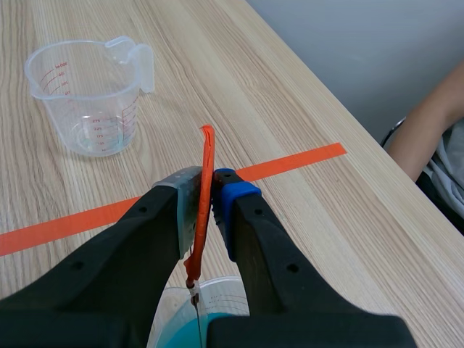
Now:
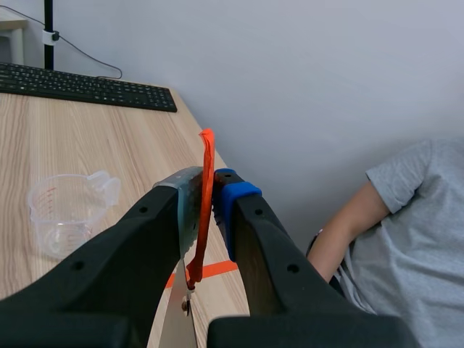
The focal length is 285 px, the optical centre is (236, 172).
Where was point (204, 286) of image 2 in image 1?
[279, 182]
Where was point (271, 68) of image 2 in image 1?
out of view
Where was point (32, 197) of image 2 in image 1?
[33, 70]
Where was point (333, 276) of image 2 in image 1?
[423, 172]
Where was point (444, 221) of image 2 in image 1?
out of view
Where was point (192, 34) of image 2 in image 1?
out of view
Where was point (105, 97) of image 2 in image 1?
out of view
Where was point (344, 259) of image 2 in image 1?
[436, 152]
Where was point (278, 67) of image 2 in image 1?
out of view
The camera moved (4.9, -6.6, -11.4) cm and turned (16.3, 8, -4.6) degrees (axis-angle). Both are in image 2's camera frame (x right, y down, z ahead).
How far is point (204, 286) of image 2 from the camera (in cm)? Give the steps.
In image 1: (279, 182)
Lens distortion: small
Without the rotation = (279, 182) rotated by (-16.3, -8, 4.6) degrees = (236, 268)
Shift in x = 236 − 204 = 32 px
Pixels from centre = 236 − 236 = 0 px
Depth = (focal length × move right − pixels from centre × move ahead) ÷ shift = (285 × 4.9 − 0 × (-11.4)) ÷ 32 = (1396.5 − 0) ÷ 32 = 1396.5 ÷ 32 = 43.6 cm
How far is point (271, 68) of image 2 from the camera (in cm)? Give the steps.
In image 1: out of view, so can't triangulate
Depth by eye ≈ 82.6 cm
